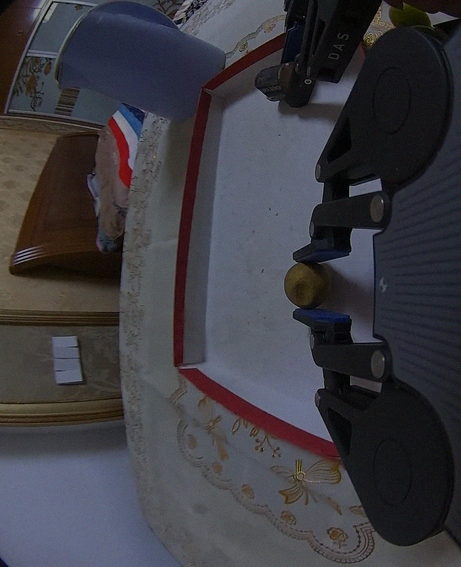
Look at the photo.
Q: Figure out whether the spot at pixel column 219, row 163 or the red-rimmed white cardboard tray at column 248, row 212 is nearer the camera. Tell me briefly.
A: The red-rimmed white cardboard tray at column 248, row 212 is closer.
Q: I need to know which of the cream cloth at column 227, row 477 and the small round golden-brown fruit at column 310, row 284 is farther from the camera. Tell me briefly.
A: It's the cream cloth.
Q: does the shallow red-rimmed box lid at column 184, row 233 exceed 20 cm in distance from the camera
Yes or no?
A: yes
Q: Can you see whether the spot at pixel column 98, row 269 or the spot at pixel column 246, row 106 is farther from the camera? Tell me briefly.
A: Farther: the spot at pixel column 98, row 269
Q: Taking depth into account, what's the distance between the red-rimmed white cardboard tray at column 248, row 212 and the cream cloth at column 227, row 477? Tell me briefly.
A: They're about 27.6 cm apart.
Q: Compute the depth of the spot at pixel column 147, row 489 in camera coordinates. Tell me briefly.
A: 42.3 cm from the camera.
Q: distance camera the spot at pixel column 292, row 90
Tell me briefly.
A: That's 16.7 cm.
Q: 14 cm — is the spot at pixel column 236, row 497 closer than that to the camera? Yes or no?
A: no
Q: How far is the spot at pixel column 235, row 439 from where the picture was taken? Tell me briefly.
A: I'd estimate 22.1 cm.
